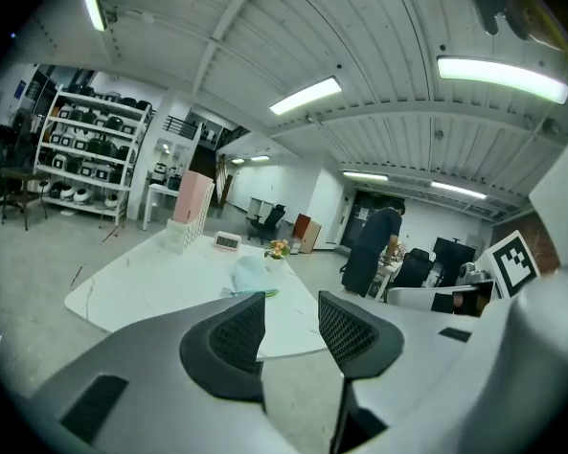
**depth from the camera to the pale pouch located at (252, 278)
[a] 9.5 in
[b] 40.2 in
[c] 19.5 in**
[c]

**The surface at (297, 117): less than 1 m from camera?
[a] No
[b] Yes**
[a]

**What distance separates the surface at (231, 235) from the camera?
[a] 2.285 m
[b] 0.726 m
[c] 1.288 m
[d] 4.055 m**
[b]

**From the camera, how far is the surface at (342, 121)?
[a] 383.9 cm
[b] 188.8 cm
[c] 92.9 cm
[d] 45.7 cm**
[b]

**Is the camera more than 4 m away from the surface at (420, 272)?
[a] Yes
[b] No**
[b]

